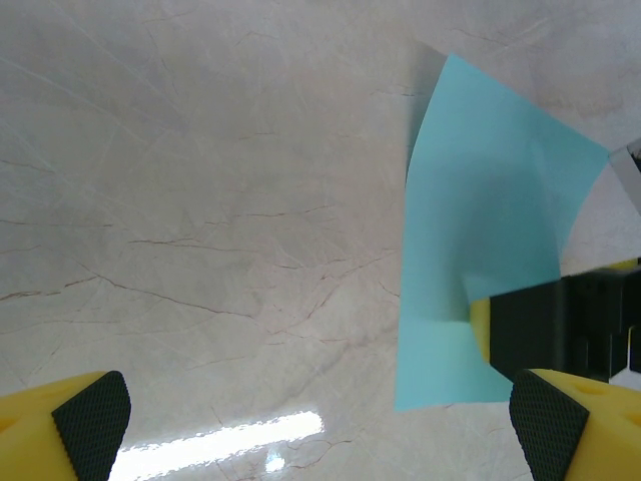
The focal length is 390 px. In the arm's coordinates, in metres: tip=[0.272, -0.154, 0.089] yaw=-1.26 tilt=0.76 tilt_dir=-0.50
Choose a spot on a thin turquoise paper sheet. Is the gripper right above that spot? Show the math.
Thin turquoise paper sheet: pixel (502, 177)
Spot straight below the gripper: (210, 338)
Gap right in the image: about 0.195 m
Gap up in the image: about 0.082 m
Image right, in the arm's axes = (cos(yaw), sin(yaw)) = (cos(-1.26), sin(-1.26)) = (0.306, -0.952)
Image up, in the arm's axes = (-sin(yaw), cos(yaw)) = (0.952, 0.306)
Move = gap right * image right + gap up * image up = 0.195 * (0.306, -0.952) + 0.082 * (0.952, 0.306) = (0.138, -0.161) m
New position = tip + move = (0.272, -0.154) + (0.138, -0.161) = (0.410, -0.315) m
Length of the move = sqrt(0.138^2 + (-0.161)^2) = 0.212 m
Lined up (within 0.02 m)? 0.212 >= 0.02, so no
